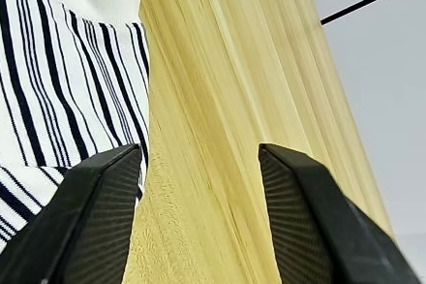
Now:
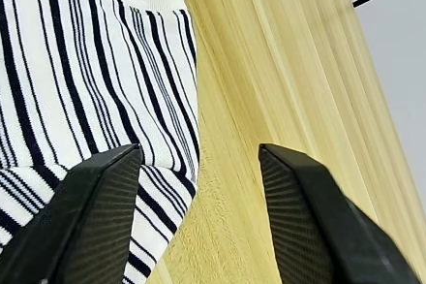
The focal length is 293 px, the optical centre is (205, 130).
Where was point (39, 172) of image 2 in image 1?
out of view
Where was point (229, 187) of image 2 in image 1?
[183, 192]
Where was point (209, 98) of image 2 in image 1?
[166, 107]
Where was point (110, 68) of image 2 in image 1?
[61, 75]
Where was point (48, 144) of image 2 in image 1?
out of view
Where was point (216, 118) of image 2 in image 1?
[172, 127]
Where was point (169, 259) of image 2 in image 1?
hidden
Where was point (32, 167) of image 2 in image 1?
out of view
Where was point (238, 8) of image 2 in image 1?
[200, 24]
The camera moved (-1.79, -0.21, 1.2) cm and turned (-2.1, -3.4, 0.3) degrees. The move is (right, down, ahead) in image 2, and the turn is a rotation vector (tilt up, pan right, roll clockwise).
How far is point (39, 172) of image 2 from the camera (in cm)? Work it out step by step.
Match in image 1: out of view, so can't triangulate
Depth ≈ 10.5 cm
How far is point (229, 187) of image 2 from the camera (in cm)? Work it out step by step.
Match in image 1: (183, 192)
Lens distortion: small
Without the rotation = (183, 192) rotated by (2.1, 3.4, -0.3) degrees = (201, 181)
Shift in x = 201 − 229 = -28 px
Pixels from centre = 201 − 205 = -4 px
Depth = (focal length × move right − pixels from centre × move ahead) / shift = (293 × (-1.79) − (-4) × 1.2) / (-28) = (-524.47 − (-4.8)) / (-28) = -519.67 / (-28) = 18.6 cm
